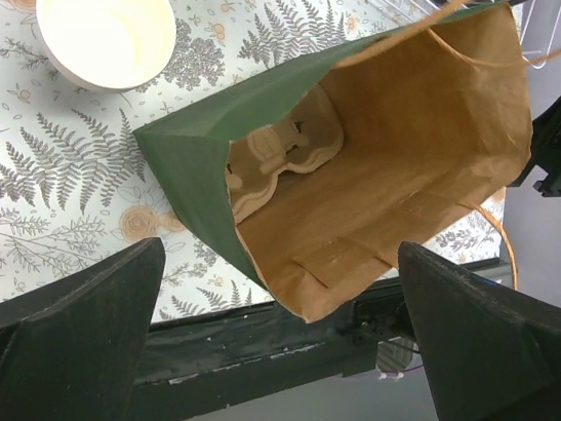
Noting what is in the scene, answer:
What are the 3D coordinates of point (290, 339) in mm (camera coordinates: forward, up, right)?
(547, -174, 14)

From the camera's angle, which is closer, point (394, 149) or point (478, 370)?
point (478, 370)

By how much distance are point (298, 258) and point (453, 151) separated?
16.5cm

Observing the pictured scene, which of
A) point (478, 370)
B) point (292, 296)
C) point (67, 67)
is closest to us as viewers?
point (478, 370)

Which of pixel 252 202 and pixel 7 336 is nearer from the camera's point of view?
pixel 7 336

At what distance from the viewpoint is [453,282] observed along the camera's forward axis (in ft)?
0.332

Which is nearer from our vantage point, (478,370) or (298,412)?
(478,370)

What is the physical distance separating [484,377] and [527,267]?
787 mm

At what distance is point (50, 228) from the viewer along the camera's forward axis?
0.389 m

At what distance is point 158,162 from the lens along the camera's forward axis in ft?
1.141

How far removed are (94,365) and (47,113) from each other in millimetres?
349

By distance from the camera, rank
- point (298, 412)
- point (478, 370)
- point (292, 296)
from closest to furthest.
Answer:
point (478, 370) < point (292, 296) < point (298, 412)

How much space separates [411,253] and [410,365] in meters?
0.602

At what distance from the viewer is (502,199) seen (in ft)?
2.390

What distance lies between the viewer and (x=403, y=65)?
1.121 ft

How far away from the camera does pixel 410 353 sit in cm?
65.6

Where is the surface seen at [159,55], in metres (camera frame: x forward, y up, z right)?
(0.290, 0.112, -0.088)

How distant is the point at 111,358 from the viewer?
0.107m

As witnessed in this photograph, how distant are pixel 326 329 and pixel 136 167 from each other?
0.339m

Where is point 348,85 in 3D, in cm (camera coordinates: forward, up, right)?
(43.1, 13.5, 7.3)

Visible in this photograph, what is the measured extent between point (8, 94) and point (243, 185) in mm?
228

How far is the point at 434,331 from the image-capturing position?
4.49 inches

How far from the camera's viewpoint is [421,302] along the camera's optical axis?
0.126 metres
